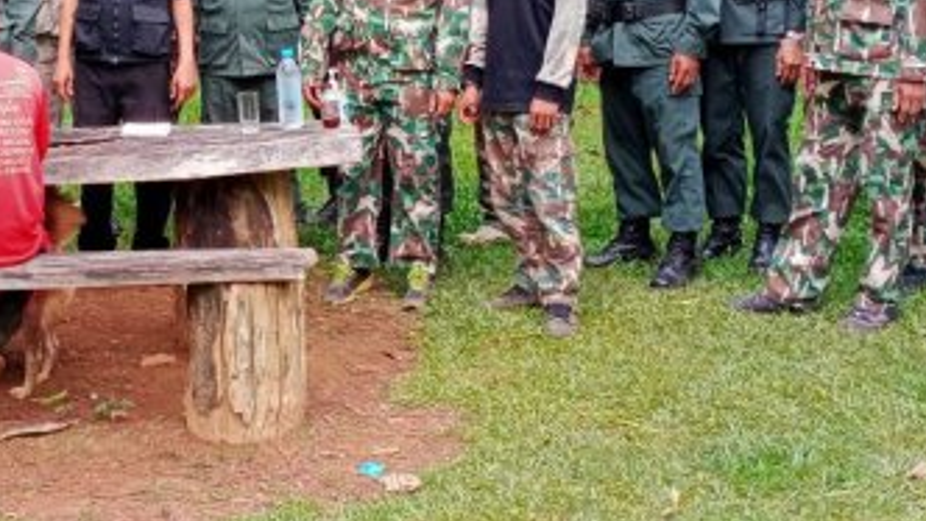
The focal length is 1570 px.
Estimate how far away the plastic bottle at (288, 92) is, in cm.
639.1
